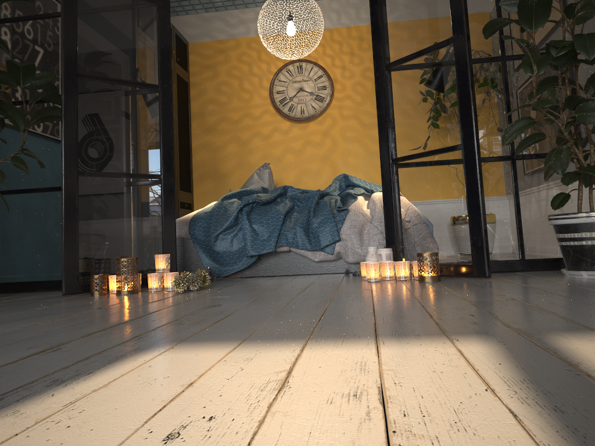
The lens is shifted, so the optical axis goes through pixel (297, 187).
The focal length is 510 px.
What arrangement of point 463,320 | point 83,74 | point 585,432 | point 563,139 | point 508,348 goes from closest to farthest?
point 585,432 < point 508,348 < point 463,320 < point 563,139 < point 83,74

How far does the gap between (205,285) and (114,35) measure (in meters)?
1.56

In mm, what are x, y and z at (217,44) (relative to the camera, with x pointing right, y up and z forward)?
(-937, 1683, 6028)

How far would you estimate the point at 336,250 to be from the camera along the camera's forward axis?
131 inches

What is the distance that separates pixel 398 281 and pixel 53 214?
217 cm

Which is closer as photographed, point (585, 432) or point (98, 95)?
point (585, 432)

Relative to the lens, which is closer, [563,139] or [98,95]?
[563,139]

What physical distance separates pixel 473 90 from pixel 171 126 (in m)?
1.77

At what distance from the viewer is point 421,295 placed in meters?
1.97

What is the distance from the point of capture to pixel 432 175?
272 centimetres

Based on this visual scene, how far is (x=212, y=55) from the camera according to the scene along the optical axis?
19.8ft

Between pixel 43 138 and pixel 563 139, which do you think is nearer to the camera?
pixel 563 139

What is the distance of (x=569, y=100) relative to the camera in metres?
2.43

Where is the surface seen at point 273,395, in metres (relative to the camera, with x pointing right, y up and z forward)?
(-0.04, -0.31, 0.77)

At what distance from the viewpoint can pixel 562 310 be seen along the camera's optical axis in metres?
1.42

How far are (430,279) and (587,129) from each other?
106 centimetres

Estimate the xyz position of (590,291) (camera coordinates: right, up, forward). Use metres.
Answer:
(1.04, -0.37, 1.82)

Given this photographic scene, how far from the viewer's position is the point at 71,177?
2.77 m

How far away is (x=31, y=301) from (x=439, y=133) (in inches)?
88.2

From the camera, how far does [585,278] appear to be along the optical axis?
228 cm

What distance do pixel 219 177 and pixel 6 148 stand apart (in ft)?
8.97

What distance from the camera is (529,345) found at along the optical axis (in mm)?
1023

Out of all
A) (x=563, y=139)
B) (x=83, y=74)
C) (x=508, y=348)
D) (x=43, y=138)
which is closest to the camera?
(x=508, y=348)
